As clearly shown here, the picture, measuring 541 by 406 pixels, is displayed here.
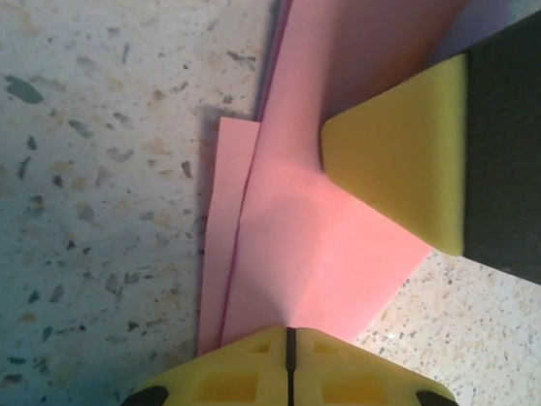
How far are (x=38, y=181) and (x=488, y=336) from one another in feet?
0.582

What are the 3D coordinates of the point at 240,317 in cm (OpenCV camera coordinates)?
(-0.7, 2.7, 8.8)

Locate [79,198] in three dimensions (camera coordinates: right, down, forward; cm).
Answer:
(-3.3, -0.1, 6.7)

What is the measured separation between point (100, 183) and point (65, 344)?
30 mm

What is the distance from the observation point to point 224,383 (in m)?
0.071

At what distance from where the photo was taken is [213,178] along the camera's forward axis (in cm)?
8.0

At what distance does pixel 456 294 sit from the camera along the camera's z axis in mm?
141

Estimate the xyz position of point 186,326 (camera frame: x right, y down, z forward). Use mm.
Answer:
(-18, 27, 82)

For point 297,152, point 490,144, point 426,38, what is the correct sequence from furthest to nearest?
point 426,38 > point 297,152 > point 490,144

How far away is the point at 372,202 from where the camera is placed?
8.1cm

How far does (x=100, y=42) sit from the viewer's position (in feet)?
0.216

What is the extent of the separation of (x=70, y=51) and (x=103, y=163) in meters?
0.019

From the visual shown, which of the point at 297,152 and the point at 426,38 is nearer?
the point at 297,152

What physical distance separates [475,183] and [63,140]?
0.230 ft

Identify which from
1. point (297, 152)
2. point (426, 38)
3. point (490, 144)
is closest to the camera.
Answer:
point (490, 144)

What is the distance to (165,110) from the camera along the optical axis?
73mm

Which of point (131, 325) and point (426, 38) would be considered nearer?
point (131, 325)

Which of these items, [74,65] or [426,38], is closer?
[74,65]

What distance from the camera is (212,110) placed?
78 mm

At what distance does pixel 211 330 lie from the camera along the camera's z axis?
0.278 ft

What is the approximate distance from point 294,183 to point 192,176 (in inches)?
1.02

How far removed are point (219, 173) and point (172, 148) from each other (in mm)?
11

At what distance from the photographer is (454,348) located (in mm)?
146
